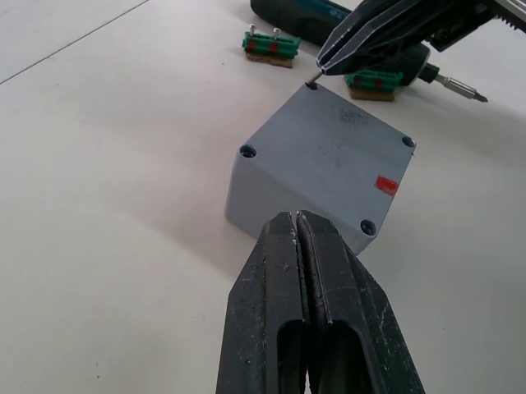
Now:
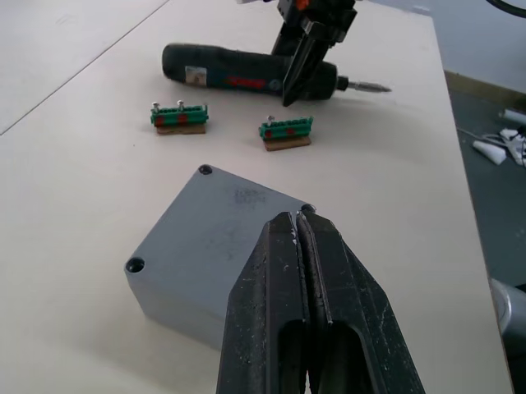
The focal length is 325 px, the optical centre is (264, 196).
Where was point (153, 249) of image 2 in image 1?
[263, 143]
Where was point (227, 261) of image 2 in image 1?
[333, 168]
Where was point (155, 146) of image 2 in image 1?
[243, 68]
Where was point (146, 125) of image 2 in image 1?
[236, 48]
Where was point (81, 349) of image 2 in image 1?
[166, 229]
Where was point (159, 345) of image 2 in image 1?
[237, 244]
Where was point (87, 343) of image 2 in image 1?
[171, 226]
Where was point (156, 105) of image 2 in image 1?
[253, 27]
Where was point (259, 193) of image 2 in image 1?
[363, 118]
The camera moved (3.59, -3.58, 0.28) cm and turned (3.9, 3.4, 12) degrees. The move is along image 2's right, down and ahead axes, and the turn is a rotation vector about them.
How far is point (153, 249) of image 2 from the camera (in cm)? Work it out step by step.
In image 1: (263, 143)
Lens distortion: small
Corrected for the turn = (263, 143) rotated by (-3.9, -3.4, -12) degrees = (235, 169)
Shift in x = 235 - 153 = 82 px
Pixels from centre = 235 - 264 = -29 px
Depth = (focal length × move right - pixels from centre × move ahead) / shift = (325 × 3.59 - (-29) × 0.28) / 82 = (1166.75 - (-8.12)) / 82 = 1174.87 / 82 = 14.3 cm
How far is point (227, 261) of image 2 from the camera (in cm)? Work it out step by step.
In image 1: (333, 168)
Lens distortion: small
Corrected for the turn = (333, 168) rotated by (-3.9, -3.4, -12) degrees = (308, 179)
Shift in y = 179 - 261 = -82 px
Pixels from centre = 179 - 196 = -17 px
Depth = (focal length × move down - pixels from centre × move ahead) / shift = (325 × (-3.58) - (-17) × 0.28) / (-82) = (-1163.5 - (-4.76)) / (-82) = -1158.74 / (-82) = 14.1 cm
